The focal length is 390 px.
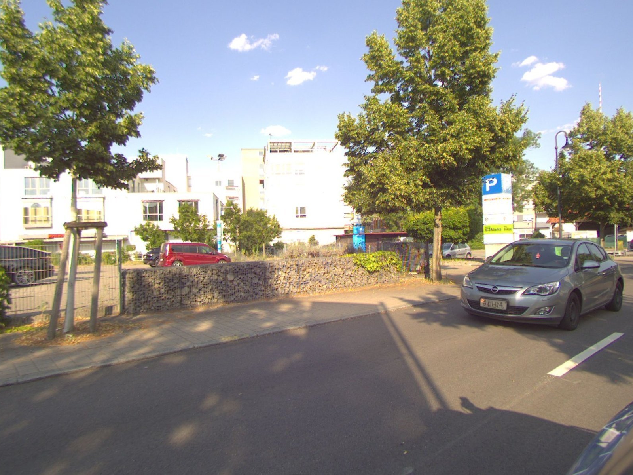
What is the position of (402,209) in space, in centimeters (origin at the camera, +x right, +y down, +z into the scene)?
(269, -86, 1252)

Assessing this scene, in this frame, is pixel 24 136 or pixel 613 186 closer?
pixel 24 136

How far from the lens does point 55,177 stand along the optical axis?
6.08 metres

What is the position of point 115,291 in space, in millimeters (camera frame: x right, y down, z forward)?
(-3769, 985, 7230)

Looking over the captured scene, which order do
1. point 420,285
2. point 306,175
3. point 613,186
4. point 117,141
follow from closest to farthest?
1. point 117,141
2. point 420,285
3. point 613,186
4. point 306,175

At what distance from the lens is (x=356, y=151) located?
43.9 ft

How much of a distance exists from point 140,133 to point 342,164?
26.1ft

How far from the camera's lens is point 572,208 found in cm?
2336

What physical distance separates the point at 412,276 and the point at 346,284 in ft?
11.6

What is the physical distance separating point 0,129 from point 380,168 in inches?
325

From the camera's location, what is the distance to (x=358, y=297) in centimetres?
922

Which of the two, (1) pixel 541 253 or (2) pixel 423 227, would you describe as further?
(2) pixel 423 227

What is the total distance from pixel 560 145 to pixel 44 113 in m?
24.0

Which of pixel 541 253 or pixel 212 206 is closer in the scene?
pixel 541 253

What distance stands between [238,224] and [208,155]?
14495 mm

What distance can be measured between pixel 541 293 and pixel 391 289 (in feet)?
14.8

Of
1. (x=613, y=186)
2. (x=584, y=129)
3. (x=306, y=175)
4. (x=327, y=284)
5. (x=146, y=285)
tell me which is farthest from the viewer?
(x=306, y=175)

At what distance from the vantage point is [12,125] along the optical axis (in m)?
5.04

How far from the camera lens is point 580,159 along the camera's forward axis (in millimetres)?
20566

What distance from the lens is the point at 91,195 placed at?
170ft

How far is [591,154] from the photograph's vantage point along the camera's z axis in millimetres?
20277

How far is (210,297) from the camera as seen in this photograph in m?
8.02

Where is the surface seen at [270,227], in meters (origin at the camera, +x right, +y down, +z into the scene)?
(-5.39, -1.10, 44.91)
